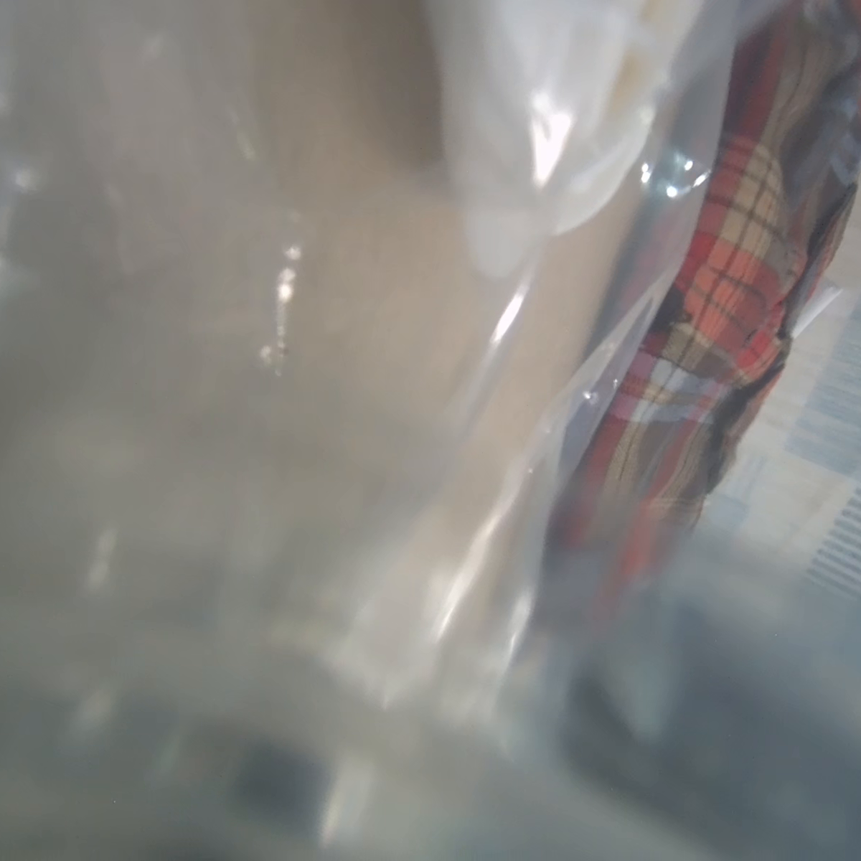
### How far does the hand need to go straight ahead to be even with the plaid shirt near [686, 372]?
11.8 cm

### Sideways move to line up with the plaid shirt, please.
8.9 cm to the right

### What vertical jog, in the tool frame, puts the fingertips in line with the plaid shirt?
1.7 cm up

